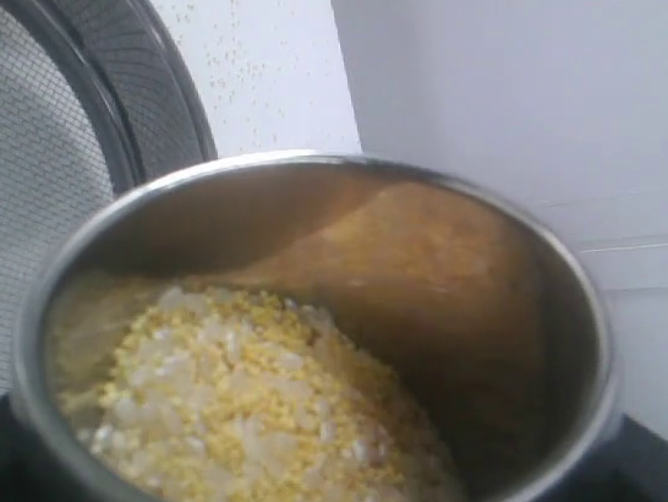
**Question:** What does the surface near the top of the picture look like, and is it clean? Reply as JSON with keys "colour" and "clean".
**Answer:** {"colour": "white", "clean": false}

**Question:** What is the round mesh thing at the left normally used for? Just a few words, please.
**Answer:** Straining or sifting

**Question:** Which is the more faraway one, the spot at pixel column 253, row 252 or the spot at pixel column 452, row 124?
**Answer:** The spot at pixel column 452, row 124.

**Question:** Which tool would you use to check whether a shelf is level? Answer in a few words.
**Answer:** A spirit level

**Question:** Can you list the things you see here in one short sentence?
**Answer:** There is a shiny metal cup holding yellow and whitish grains, a dark-rimmed mesh strainer, and a white surface with tiny grains scattered on it.

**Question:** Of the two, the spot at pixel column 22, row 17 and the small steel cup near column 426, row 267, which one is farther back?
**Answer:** The spot at pixel column 22, row 17.

